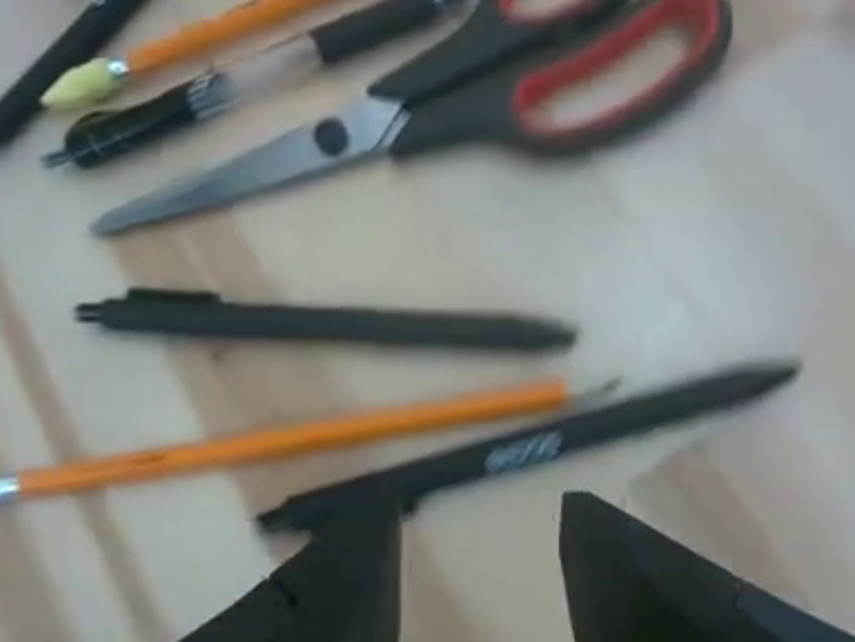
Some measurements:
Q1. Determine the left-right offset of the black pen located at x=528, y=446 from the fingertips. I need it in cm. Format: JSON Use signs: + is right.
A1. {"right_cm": 1.9}

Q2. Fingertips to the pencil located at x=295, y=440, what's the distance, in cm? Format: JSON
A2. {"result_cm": 10.1}

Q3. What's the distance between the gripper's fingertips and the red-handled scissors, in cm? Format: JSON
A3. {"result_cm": 14.5}

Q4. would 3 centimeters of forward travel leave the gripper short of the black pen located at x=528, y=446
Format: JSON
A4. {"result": true}

